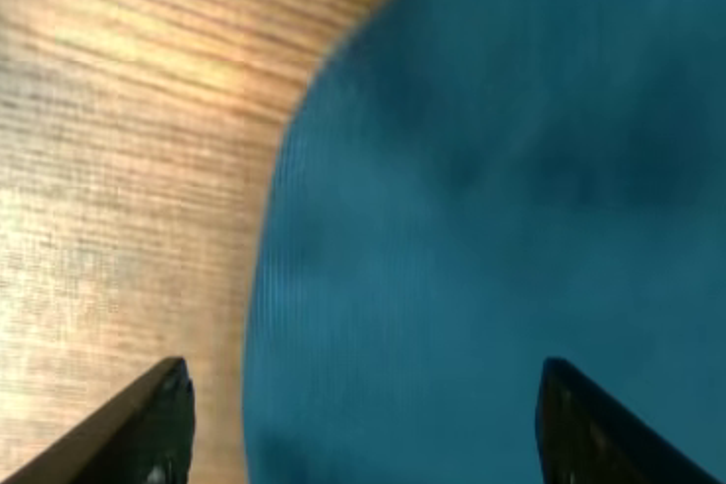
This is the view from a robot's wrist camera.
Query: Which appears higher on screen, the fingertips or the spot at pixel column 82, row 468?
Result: The fingertips are higher in the image.
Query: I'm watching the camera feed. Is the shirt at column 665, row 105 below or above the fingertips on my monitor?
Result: In the photo, the shirt at column 665, row 105 is above the fingertips.
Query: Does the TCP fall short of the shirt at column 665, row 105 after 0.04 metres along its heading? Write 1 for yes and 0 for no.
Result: 1
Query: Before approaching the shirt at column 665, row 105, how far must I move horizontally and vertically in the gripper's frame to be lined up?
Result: You'd move 6.2 centimetres right and 2.5 centimetres up.
